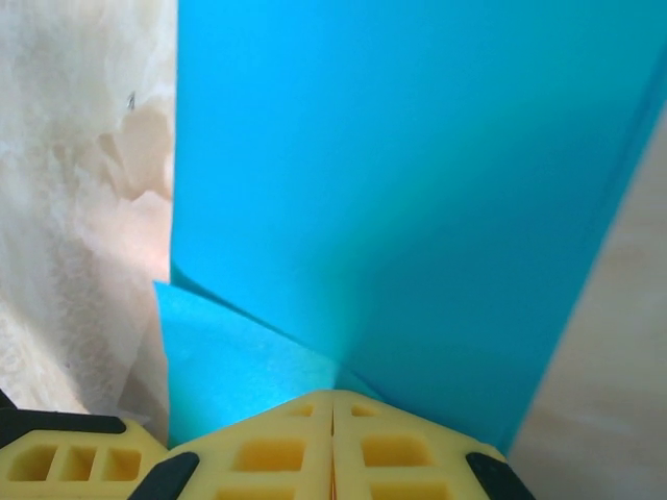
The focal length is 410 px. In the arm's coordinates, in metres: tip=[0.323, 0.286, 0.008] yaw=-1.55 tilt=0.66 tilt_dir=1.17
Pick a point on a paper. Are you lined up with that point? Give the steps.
Paper: at (395, 188)
Going straight down, the gripper lands at: (336, 408)
Offset right in the picture ~ 0.015 m
Offset up in the picture ~ 0.050 m
Picture right, in the arm's axes = (cos(yaw), sin(yaw)) = (cos(-1.55), sin(-1.55)) = (0.021, -1.000)
Picture up, in the arm's axes = (-sin(yaw), cos(yaw)) = (1.000, 0.021)
Move = offset right * picture right + offset up * picture up = 0.015 * (0.021, -1.000) + 0.050 * (1.000, 0.021) = (0.050, -0.014) m
New position = tip + move = (0.323, 0.286) + (0.050, -0.014) = (0.373, 0.272) m
Distance to move = sqrt(0.050**2 + (-0.014)**2) = 0.052 m
Lined up (within 0.02 m)? 0.052 >= 0.02, so no
